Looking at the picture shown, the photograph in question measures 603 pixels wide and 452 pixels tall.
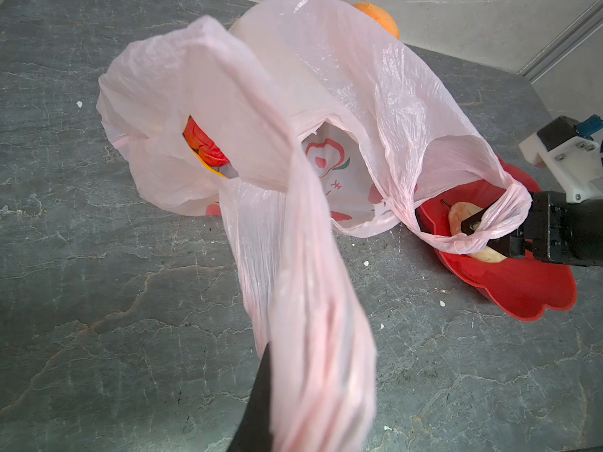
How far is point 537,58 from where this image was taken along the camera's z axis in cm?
69.9

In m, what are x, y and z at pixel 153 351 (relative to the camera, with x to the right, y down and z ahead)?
(-0.142, 0.112, 0.237)

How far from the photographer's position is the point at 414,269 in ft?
1.189

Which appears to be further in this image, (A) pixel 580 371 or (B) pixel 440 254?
(A) pixel 580 371

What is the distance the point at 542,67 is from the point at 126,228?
3.335ft

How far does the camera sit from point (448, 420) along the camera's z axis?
30.1 centimetres

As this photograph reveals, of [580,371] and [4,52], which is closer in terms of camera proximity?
[4,52]

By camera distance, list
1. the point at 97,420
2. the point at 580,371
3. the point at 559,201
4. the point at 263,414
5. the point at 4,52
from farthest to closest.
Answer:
the point at 580,371 > the point at 4,52 > the point at 559,201 > the point at 97,420 > the point at 263,414

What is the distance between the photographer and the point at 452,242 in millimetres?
263

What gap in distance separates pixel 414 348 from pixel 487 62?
755mm

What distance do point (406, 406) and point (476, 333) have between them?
138 millimetres

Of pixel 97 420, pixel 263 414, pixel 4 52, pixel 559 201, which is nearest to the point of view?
pixel 263 414

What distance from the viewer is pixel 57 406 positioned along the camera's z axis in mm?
203

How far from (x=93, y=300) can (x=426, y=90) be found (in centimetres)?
37.1

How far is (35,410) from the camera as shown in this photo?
0.650 feet

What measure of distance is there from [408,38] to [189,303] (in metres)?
0.724

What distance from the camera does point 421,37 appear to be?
0.621 metres

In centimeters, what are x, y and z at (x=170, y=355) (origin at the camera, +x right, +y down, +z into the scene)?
(-12.7, 11.6, 24.0)

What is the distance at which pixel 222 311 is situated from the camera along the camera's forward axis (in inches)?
10.56

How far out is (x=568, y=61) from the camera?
26.10 inches

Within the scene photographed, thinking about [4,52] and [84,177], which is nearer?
[84,177]

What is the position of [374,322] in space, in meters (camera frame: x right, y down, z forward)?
(0.086, 0.108, 0.316)
